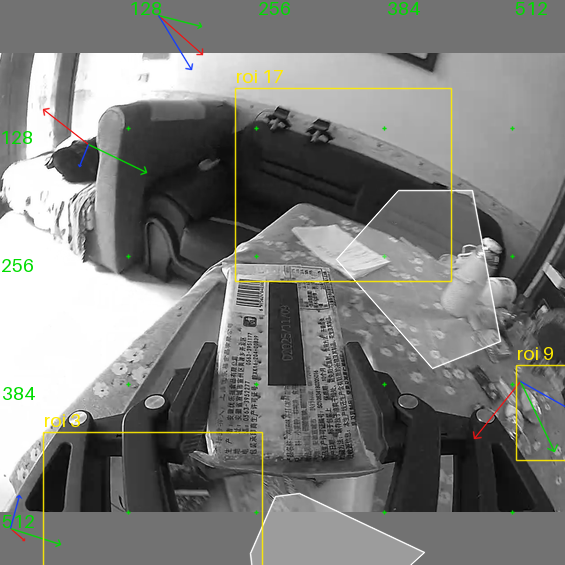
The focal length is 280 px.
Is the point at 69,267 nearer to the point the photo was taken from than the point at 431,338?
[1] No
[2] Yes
1
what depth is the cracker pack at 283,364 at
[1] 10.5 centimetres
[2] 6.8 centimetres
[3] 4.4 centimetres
1
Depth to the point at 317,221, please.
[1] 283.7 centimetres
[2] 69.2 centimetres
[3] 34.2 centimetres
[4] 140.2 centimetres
2
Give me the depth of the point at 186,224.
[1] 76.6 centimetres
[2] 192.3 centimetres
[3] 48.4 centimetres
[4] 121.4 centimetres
4
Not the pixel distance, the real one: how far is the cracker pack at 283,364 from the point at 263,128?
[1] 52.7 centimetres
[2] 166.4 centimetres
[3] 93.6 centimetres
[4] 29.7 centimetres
2
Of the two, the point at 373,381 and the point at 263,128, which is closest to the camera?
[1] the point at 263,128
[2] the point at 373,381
2
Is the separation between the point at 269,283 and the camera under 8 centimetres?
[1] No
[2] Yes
1
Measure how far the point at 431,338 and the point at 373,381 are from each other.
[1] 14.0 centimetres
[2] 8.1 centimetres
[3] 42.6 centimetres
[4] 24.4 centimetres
3
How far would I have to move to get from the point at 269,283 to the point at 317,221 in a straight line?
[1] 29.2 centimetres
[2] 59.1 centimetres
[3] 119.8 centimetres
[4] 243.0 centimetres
2
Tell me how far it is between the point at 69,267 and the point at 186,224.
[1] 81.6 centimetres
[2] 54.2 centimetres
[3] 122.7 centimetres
1
